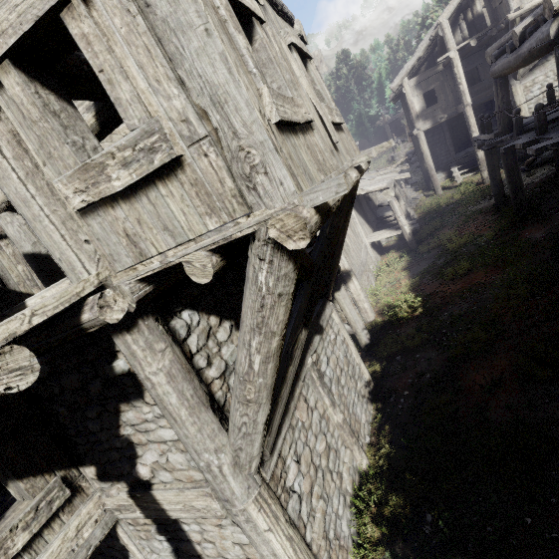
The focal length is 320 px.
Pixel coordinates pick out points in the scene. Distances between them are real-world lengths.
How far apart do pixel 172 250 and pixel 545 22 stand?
9.46m

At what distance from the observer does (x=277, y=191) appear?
2.36 meters

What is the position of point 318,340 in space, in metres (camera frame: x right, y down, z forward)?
(0.84, 1.28, 6.82)

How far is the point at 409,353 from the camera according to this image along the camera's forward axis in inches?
366

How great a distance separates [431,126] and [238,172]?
881 inches

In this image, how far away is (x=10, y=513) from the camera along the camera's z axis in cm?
431

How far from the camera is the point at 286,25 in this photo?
5167mm

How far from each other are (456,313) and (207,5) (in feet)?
31.0

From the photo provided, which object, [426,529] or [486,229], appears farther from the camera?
[486,229]

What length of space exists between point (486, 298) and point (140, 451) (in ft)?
29.8

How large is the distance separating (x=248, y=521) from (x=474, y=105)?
23671 millimetres

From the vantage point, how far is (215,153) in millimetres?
2482

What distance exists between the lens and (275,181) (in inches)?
92.5

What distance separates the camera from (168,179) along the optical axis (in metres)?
2.71

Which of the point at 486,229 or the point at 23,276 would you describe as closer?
the point at 23,276

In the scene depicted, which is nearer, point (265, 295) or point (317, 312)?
point (265, 295)

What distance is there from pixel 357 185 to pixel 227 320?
395 cm

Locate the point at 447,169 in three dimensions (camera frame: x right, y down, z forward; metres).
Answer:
(12.27, -8.00, 22.62)

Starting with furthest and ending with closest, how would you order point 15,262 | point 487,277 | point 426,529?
point 487,277, point 15,262, point 426,529

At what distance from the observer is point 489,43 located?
17.0m

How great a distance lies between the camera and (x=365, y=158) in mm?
4824

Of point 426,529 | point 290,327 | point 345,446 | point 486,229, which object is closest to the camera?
point 290,327

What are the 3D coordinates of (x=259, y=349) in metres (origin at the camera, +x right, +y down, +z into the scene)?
(-0.18, 0.65, 3.02)
